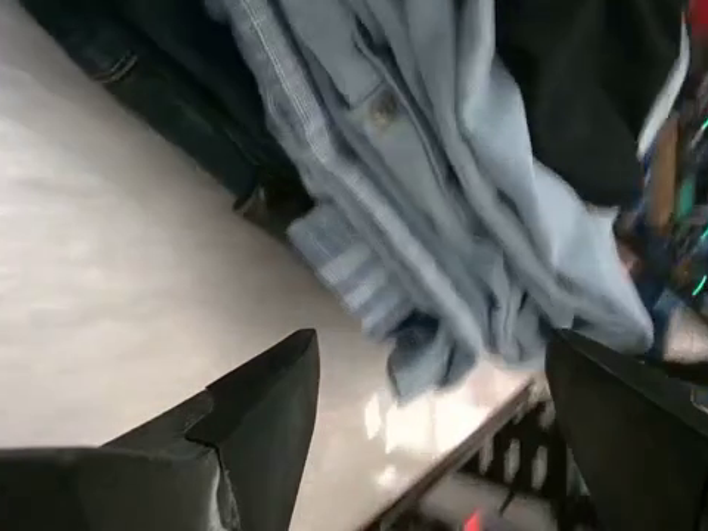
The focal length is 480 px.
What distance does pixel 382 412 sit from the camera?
1.086ft

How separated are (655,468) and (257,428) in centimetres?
5.6

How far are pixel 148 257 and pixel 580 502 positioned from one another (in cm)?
78.1

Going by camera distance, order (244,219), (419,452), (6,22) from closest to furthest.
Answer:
(6,22)
(244,219)
(419,452)

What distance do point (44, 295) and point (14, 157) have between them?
4.7 cm

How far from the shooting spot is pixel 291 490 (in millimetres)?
82

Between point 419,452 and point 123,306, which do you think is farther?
point 419,452

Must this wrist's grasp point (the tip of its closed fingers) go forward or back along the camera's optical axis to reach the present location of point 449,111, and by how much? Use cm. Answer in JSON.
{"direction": "forward", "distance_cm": 5.5}

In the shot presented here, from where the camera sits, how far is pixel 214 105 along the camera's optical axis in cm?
19.9

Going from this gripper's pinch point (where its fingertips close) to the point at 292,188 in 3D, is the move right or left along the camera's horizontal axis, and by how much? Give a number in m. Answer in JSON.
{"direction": "left", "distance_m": 0.046}

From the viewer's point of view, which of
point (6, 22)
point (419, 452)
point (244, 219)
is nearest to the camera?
point (6, 22)

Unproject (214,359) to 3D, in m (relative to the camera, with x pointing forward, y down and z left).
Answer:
(0.226, 0.044, 0.064)

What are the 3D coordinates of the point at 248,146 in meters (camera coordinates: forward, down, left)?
(0.208, -0.051, 0.045)

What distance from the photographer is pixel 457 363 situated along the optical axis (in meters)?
0.228

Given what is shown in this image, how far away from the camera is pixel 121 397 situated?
0.194 m

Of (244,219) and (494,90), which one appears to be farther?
(244,219)

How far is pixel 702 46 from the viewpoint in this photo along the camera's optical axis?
54.8 centimetres

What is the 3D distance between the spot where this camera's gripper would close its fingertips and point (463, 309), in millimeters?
106

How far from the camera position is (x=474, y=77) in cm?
15.6

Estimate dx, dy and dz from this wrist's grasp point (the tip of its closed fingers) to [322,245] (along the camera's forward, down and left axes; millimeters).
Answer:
(99, -29, 31)

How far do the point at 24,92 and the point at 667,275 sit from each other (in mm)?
670

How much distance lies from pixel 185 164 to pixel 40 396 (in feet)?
0.338

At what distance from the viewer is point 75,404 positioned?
7.17 inches

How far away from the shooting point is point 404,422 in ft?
1.161

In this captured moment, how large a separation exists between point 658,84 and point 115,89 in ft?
0.718

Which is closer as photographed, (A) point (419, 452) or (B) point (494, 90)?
(B) point (494, 90)

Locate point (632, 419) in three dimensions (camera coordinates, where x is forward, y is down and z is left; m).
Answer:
(0.069, 0.023, -0.042)
